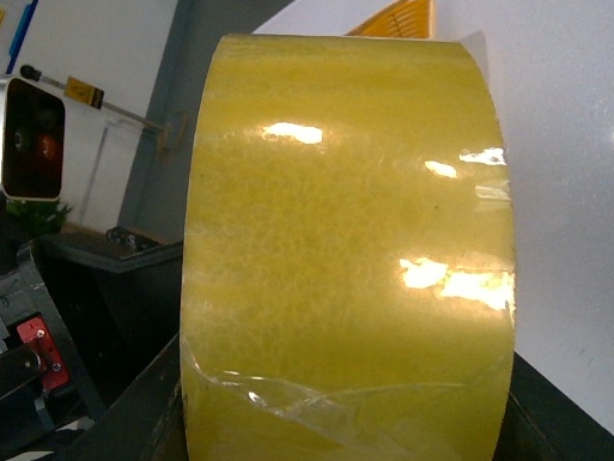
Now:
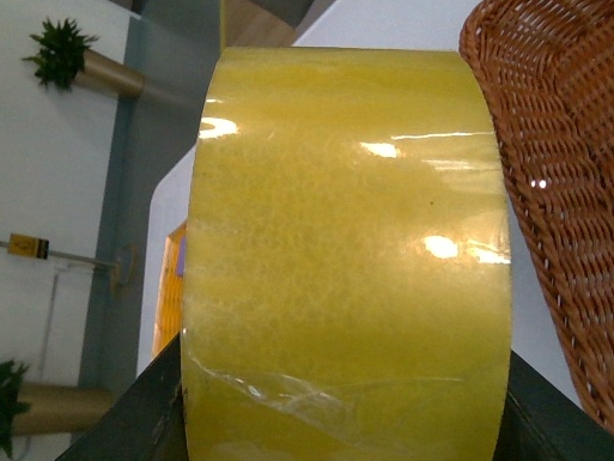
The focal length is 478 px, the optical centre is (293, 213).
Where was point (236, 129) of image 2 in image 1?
moved
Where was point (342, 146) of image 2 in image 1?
moved
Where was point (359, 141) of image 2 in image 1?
moved
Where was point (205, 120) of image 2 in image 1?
moved
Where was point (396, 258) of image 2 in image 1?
moved
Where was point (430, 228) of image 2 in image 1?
moved
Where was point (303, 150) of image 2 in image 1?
moved
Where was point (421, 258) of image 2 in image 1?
moved
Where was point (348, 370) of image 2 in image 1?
moved
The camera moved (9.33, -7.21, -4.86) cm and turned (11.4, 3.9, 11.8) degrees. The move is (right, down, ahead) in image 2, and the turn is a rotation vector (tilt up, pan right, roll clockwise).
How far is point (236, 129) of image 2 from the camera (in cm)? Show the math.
Same point in image 1: it moved, so can't triangulate
Depth ≈ 7.4 cm
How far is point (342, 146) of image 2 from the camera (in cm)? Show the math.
Same point in image 1: it moved, so can't triangulate
Depth ≈ 7.3 cm
